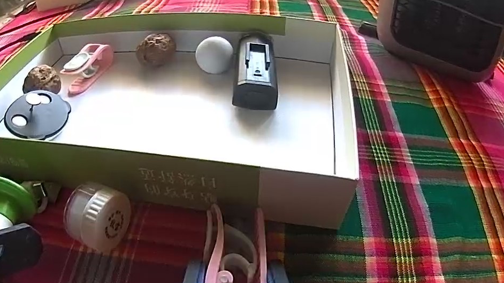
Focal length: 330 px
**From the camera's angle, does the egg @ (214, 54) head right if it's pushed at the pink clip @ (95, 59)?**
no

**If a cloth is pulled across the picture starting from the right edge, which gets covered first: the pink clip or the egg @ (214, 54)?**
the egg

